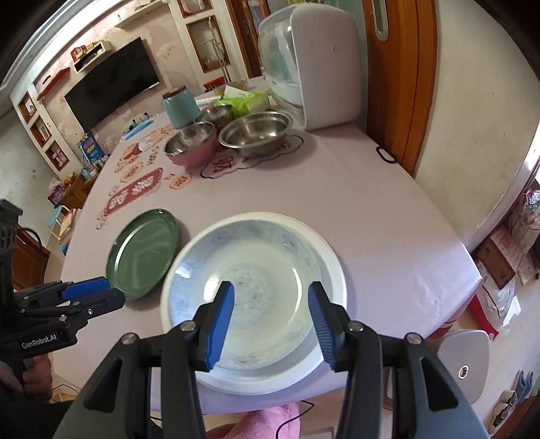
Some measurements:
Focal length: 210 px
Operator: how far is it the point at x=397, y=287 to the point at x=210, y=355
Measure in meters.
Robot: 0.218
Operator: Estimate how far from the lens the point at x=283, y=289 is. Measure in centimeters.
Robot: 22.3
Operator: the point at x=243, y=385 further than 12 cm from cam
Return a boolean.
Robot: True
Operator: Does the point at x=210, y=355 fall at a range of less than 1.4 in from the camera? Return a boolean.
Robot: False
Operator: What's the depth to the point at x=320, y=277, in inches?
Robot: 8.2
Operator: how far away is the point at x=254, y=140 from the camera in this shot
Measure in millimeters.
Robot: 413
